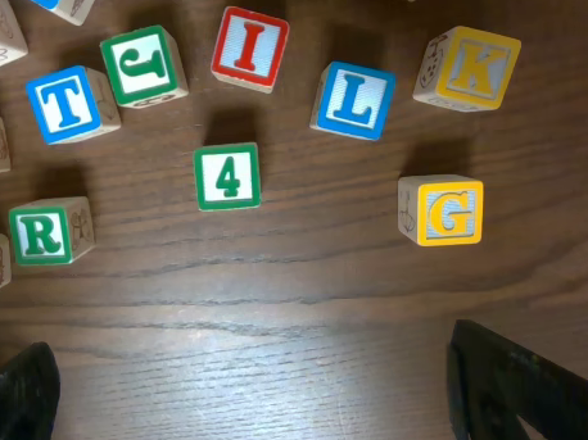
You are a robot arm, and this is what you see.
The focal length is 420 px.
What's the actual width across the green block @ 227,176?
3.0 cm
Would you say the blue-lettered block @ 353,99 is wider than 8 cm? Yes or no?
No
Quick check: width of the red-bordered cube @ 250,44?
3.0 cm
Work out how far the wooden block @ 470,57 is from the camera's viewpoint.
18.0 cm
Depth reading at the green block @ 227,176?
19.8 cm
